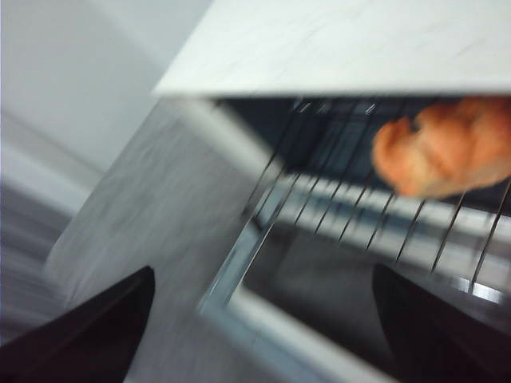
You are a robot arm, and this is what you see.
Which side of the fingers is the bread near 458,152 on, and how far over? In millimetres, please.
Right: 114 mm.
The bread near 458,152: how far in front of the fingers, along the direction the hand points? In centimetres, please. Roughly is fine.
10 cm.
